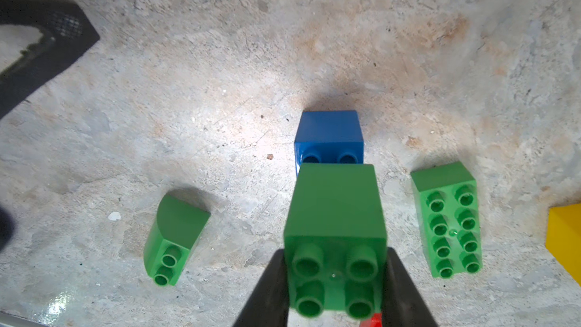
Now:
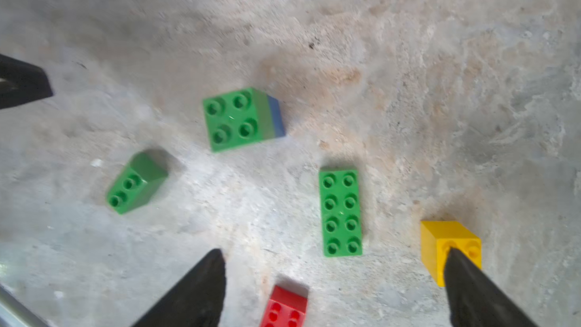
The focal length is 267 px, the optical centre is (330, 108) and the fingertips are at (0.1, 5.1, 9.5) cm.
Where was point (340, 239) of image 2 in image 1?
[453, 258]
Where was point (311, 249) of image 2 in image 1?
[408, 256]
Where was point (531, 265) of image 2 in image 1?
out of view
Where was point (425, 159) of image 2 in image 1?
[565, 134]
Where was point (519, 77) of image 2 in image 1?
out of view
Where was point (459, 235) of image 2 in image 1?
out of view
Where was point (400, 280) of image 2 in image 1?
[516, 268]
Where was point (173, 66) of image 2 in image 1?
[157, 73]
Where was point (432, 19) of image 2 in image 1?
out of view
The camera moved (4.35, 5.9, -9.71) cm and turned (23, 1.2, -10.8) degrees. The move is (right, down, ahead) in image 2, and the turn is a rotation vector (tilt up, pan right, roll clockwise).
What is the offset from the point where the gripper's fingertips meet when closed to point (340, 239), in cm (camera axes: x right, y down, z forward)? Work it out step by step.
Match in image 1: (453, 258)
Lens distortion: small
Corrected for the turn = (453, 258) rotated by (-23, -1.2, 10.8) degrees = (444, 485)
Shift in y = 485 - 239 = 246 px
Pixels from centre = 485 - 108 = 377 px
Depth = (focal length · move down - pixels from centre · move ahead) / shift = (267 · 5.9 - 377 · (-9.71)) / 246 = (1575.3 - (-3660.67)) / 246 = 5235.97 / 246 = 21.3 cm
Right of the camera ≈ 0.8 cm
Down from the camera ≈ 9.7 cm
From the fingertips = (right, down, depth) - fingertips = (0.8, 9.7, 21.3) - (0.1, 5.1, 9.5) = (0.7, 4.6, 11.8) cm
Between the fingers? no
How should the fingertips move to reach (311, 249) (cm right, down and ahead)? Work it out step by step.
Match in image 1: (408, 256)
Lens distortion: small
Corrected for the turn = (408, 256) rotated by (-23, -1.2, 10.8) degrees = (380, 468)
Shift in y = 468 - 249 = 219 px
Pixels from centre = 468 - 108 = 360 px
Depth = (focal length · move down - pixels from centre · move ahead) / shift = (267 · 5.9 - 360 · (-9.71)) / 219 = (1575.3 - (-3495.6)) / 219 = 5070.9 / 219 = 23.2 cm
Right of the camera ≈ -1.6 cm
Down from the camera ≈ 11.4 cm
From the fingertips = (right, down, depth) - fingertips = (-1.6, 11.4, 23.2) - (0.1, 5.1, 9.5) = (-1.7, 6.3, 13.7) cm
Between the fingers? no
